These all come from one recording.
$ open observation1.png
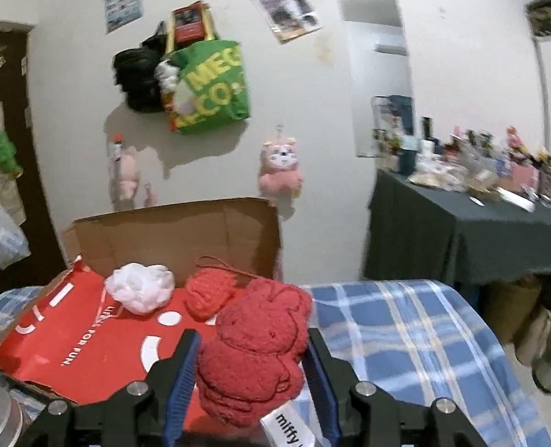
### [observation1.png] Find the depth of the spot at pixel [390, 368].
244 mm

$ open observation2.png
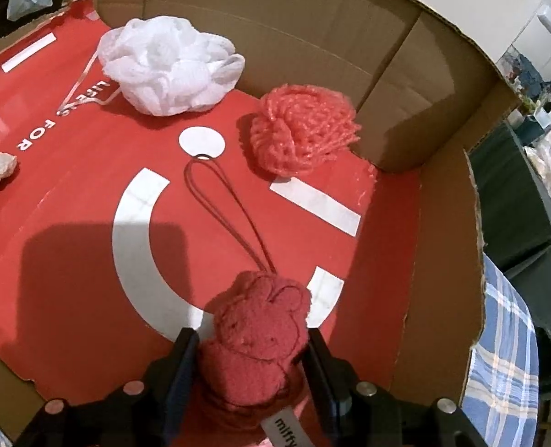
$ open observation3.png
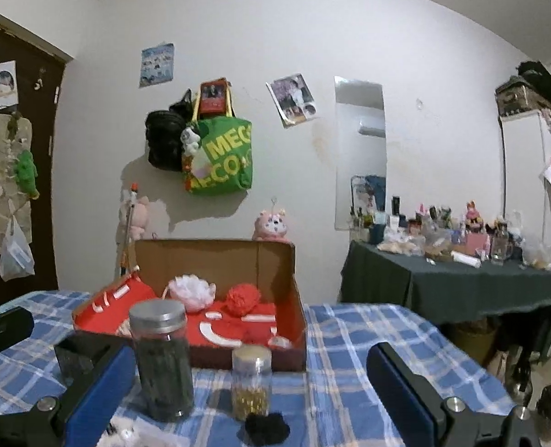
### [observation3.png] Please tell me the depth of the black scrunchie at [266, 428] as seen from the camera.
208 mm

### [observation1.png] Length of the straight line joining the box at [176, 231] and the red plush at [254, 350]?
329 mm

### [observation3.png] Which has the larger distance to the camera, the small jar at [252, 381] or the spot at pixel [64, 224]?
The spot at pixel [64, 224]

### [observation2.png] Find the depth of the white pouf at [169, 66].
142 mm

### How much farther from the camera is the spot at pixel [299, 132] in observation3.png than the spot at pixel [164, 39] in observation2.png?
1316 mm

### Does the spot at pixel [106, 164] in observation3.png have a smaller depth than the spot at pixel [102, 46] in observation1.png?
No

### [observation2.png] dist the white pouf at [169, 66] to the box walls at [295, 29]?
94 mm

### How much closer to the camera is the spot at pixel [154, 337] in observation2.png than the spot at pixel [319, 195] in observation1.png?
1160 mm

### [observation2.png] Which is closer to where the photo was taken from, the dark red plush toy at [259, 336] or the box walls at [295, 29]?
The dark red plush toy

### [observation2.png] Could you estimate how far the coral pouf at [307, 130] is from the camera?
160 mm

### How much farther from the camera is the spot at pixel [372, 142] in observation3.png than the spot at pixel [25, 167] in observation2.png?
1346 mm

